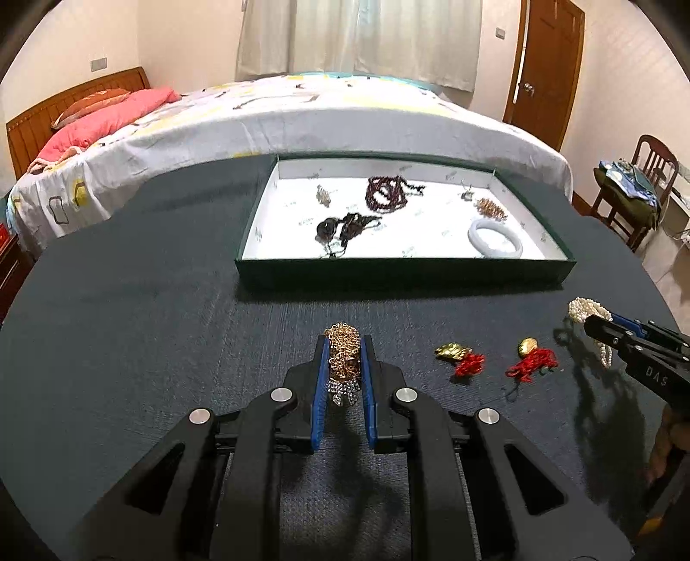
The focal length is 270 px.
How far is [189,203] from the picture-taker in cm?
30.8

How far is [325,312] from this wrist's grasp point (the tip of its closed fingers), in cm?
6.5

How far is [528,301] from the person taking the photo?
208 mm

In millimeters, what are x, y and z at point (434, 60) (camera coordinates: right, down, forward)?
(604, -1475, 1274)

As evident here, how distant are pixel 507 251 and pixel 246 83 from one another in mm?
1688

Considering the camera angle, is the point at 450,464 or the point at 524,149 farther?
the point at 524,149

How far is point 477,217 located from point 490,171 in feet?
0.386

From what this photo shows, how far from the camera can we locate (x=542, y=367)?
158 millimetres

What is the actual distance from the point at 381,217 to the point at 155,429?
10.95 inches

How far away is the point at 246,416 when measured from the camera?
0.200 feet

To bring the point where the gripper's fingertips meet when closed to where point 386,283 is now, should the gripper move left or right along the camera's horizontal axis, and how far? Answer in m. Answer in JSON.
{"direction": "right", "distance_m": 0.032}

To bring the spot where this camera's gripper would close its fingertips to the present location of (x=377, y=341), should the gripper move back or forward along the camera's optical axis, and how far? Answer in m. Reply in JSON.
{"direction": "forward", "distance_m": 0.048}

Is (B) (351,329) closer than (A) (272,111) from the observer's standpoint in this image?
Yes

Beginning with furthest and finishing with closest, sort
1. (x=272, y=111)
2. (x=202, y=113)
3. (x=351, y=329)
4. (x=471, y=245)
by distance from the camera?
(x=202, y=113) → (x=272, y=111) → (x=471, y=245) → (x=351, y=329)

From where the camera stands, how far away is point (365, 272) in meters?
0.193

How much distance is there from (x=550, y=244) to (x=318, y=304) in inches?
10.74

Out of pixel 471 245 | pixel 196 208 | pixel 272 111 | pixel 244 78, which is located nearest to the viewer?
pixel 471 245

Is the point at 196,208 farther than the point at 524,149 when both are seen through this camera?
No

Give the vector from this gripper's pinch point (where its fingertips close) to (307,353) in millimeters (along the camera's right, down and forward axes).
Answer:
(-25, 15, 39)

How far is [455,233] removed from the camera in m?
0.271

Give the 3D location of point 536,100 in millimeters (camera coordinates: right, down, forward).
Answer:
(1602, -1494, 1407)

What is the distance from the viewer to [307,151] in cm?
47.4

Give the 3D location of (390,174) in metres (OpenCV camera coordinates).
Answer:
(0.063, -0.144, 0.347)

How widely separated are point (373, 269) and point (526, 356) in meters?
0.139

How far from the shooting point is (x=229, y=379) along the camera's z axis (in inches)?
5.97

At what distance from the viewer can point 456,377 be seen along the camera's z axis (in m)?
0.160

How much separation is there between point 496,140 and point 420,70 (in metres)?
1.401
